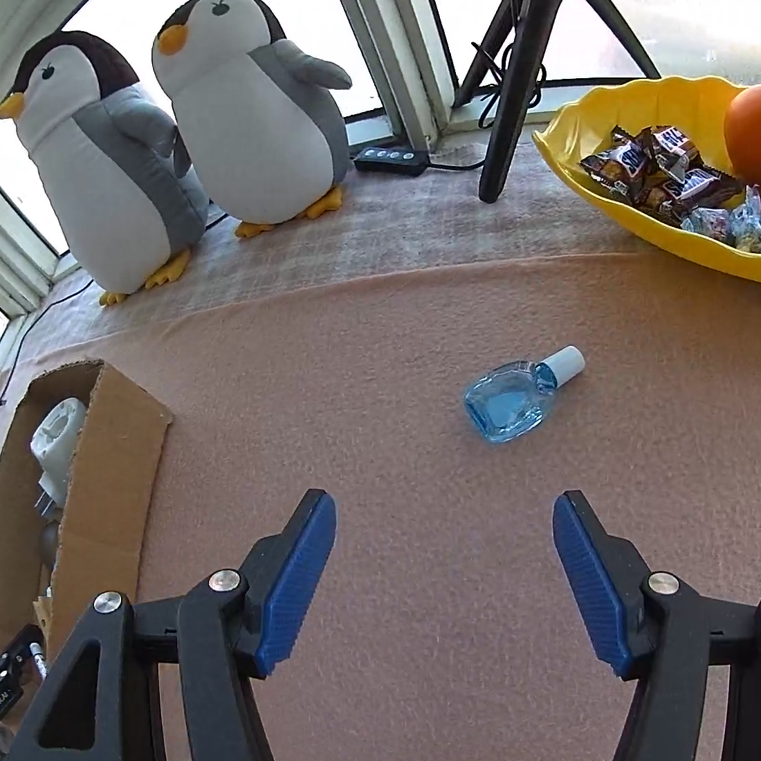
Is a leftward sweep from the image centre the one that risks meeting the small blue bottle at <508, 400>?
no
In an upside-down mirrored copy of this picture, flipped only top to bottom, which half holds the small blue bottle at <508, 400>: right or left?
right
